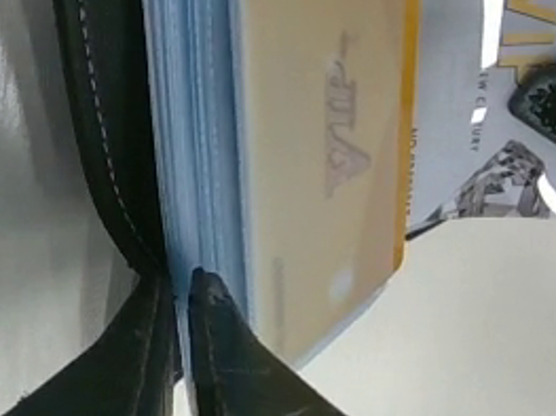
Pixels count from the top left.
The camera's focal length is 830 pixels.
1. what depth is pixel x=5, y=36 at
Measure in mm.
Maybe 122 mm.
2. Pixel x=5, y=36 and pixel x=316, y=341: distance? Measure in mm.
Somewhere around 89 mm.
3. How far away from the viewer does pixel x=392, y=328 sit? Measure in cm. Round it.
Roughly 25 cm.
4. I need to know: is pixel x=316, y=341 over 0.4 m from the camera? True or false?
False.
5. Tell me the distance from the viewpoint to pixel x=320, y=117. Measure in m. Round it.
Somewhere near 0.15 m.
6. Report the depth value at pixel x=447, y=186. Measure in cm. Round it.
It's about 21 cm away.
